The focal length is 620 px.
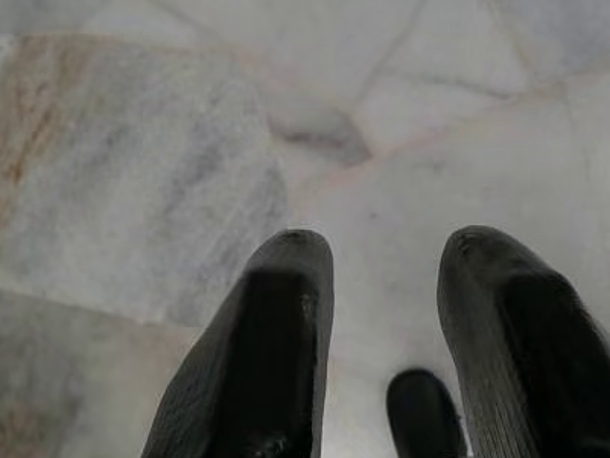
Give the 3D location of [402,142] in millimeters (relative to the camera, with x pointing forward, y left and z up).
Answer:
(684, -109, 97)

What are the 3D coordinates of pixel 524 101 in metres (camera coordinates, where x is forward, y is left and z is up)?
(0.662, -0.241, 0.140)

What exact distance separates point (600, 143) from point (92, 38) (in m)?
0.611

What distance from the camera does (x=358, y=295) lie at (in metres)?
0.682

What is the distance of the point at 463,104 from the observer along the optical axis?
0.675 metres

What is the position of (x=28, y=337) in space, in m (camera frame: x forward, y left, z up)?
(0.755, 0.327, -0.128)

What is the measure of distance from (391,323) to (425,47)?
311 millimetres

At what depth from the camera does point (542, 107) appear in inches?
25.92

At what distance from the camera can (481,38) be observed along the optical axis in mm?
676

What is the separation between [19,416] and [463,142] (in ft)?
1.983

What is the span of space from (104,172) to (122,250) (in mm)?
96

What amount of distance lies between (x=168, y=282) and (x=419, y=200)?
0.301m

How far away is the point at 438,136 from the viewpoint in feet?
2.222

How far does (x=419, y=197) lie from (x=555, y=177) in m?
0.149

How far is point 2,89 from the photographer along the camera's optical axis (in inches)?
31.15

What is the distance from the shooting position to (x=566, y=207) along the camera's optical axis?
0.648m

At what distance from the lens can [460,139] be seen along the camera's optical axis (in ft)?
2.207

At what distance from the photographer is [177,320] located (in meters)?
0.720
